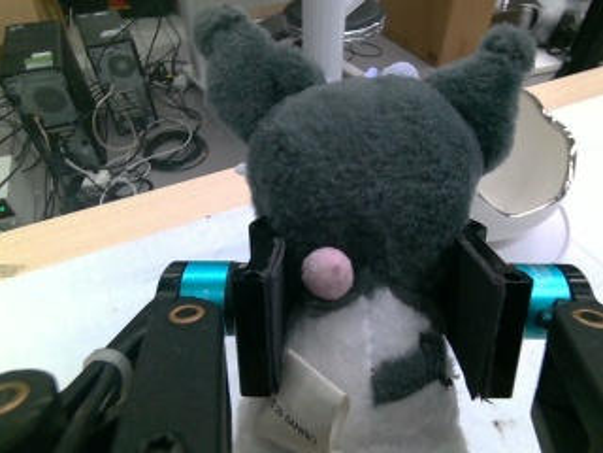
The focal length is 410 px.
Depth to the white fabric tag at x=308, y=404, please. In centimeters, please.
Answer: 7.7 centimeters
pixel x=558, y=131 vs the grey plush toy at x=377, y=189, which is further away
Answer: Pixel x=558, y=131
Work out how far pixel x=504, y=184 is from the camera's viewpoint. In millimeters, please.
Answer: 329 millimeters
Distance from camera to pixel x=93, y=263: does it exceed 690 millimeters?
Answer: No
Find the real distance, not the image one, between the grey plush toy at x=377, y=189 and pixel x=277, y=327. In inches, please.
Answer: 1.3 inches
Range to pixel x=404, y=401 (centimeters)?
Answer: 7.8 centimeters
